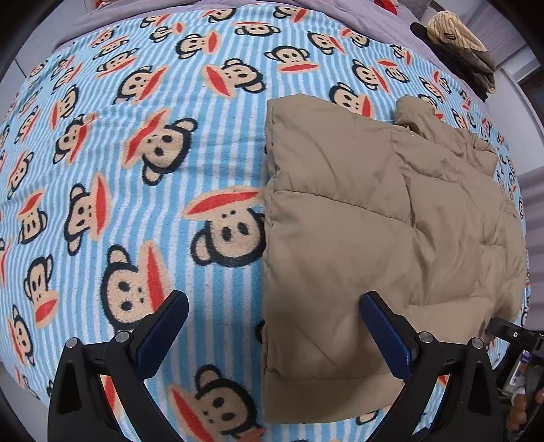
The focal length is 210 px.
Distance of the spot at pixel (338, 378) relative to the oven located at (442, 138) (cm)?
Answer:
no oven in view
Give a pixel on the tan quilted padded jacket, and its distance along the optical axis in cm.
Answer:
(367, 238), 11.6cm
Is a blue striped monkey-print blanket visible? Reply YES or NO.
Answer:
YES
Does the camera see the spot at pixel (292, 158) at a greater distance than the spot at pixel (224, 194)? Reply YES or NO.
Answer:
NO
